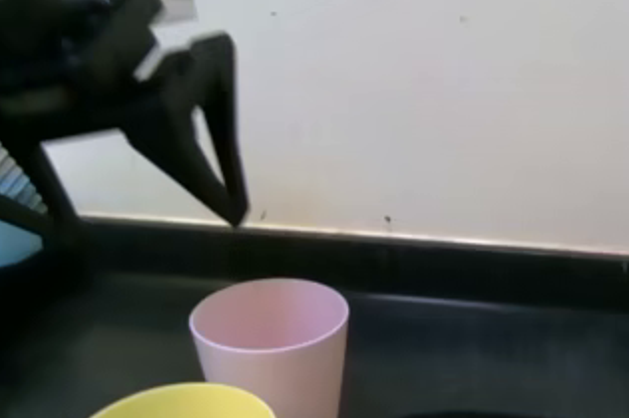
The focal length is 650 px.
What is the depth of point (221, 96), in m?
0.276
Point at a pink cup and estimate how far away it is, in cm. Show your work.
Pixel: (269, 371)
Edge pixels: (206, 377), (343, 377)
Size in the image = 343 − 206 = 137 px
Physical size ≈ 6.3 cm
Depth = focal length × physical size ÷ size in the image = 650 × 6.3 ÷ 137 = 29.9 cm
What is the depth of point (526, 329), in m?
0.453
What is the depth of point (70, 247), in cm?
50.3
